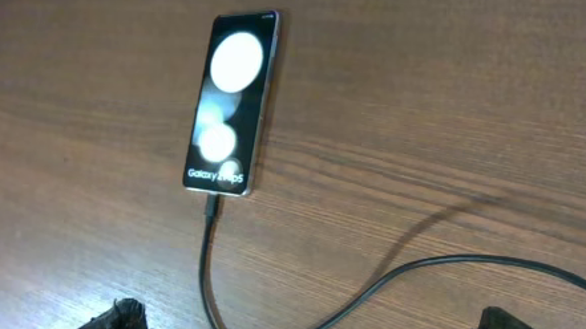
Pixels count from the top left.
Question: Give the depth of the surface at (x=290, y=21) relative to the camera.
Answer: 38.5 cm

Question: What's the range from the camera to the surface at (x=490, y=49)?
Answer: 29.9 cm

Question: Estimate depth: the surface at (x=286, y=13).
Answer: 38.9 cm

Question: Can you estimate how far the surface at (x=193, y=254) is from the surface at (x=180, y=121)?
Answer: 12.8 cm

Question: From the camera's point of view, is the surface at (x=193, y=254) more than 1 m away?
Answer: no

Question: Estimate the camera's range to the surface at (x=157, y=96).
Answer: 44.1 cm

